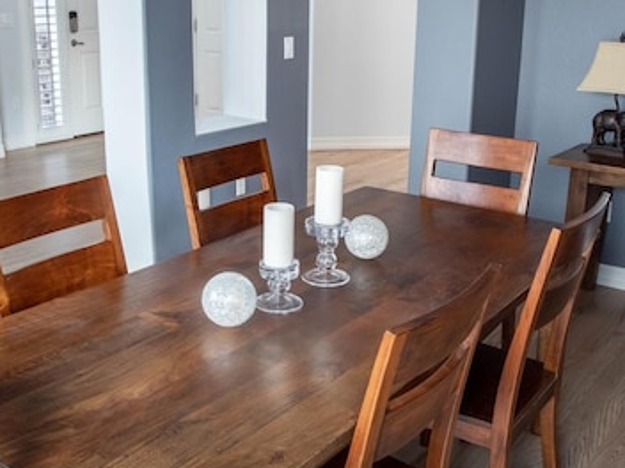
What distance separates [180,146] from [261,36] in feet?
2.71

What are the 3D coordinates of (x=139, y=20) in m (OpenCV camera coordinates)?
(-0.78, -0.97, 3.67)

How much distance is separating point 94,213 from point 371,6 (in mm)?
5385

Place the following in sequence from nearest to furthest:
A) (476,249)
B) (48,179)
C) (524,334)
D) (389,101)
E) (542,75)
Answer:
1. (524,334)
2. (476,249)
3. (542,75)
4. (48,179)
5. (389,101)

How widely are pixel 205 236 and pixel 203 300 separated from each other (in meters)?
0.73

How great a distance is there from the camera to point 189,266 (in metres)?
2.13

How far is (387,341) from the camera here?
4.07 feet

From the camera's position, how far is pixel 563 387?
300 centimetres

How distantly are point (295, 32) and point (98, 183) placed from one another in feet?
8.61

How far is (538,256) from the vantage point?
2218 mm

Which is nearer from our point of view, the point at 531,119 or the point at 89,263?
the point at 89,263

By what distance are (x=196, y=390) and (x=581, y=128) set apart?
3050 mm

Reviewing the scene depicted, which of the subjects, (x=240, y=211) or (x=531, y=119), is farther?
(x=531, y=119)

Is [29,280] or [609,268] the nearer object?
[29,280]

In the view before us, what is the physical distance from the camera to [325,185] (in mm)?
2047

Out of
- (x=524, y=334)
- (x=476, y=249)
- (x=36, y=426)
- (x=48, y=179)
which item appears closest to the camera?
(x=36, y=426)

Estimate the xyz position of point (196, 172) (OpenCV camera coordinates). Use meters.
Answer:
(-0.35, -0.19, 2.45)

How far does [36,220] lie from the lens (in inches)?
79.0

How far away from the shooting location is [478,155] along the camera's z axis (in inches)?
110

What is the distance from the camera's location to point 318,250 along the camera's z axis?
228 cm

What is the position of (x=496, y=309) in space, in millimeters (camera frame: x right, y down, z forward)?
(425, 174, 1843)

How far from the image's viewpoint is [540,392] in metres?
2.17

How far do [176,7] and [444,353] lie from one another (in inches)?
112
